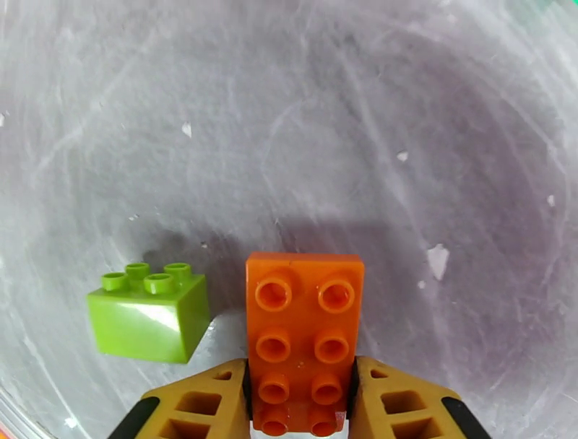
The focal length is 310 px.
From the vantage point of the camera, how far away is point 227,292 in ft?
0.338

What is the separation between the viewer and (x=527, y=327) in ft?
0.361

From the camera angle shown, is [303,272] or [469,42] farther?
[469,42]

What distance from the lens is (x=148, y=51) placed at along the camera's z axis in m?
0.096

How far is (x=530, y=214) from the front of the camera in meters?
0.106

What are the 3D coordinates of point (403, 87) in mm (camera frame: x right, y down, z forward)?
(40, -50, 100)

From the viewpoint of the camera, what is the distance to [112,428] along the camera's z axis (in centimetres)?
10.5

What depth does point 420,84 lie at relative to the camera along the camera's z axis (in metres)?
0.101

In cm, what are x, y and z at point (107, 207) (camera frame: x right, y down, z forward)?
(-7.3, -0.5, 9.9)

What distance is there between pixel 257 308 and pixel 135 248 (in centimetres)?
5.6

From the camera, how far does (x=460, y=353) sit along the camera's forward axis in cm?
10.9

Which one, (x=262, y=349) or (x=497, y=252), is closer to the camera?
(x=262, y=349)

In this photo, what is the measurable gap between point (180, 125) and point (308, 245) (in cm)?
6.2

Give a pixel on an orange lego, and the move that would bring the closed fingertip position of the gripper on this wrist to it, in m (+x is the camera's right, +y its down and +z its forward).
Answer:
(303,304), offset (-0.001, -0.027, -0.012)

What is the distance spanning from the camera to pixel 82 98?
0.313ft

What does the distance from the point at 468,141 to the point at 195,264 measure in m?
0.114

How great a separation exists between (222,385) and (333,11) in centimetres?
13.4
